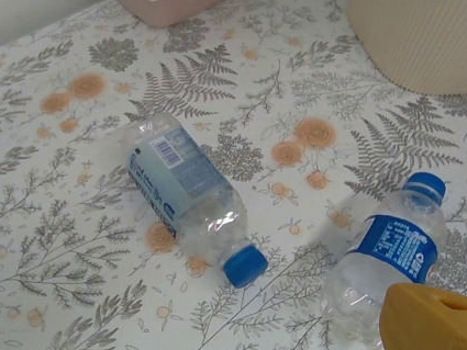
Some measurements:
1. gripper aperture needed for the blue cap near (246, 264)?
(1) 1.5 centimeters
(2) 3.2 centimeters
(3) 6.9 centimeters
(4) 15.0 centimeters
2
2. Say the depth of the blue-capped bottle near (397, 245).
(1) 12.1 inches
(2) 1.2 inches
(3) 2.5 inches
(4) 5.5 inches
1
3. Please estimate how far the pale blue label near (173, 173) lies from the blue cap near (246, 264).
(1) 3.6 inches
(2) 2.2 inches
1
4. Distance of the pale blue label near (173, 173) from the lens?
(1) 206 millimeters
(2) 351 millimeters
2
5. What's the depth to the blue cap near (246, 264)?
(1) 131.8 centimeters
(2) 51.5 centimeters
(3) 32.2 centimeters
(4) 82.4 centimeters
3
